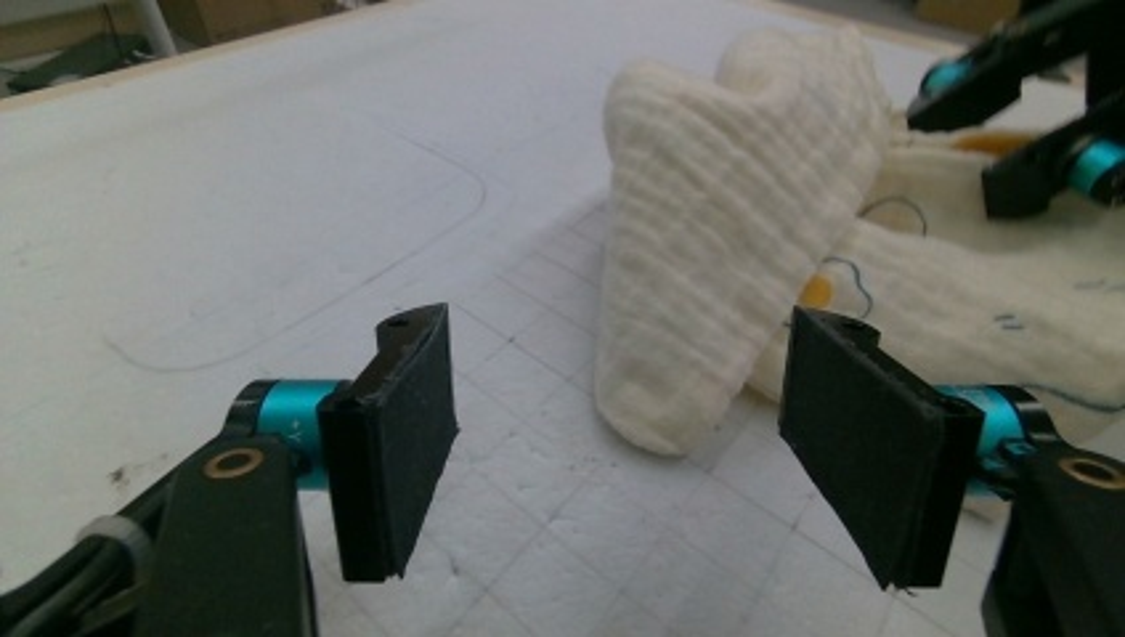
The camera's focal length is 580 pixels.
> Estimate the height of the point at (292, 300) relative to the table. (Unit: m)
0.000
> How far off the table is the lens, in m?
0.133
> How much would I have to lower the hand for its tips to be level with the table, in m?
0.049
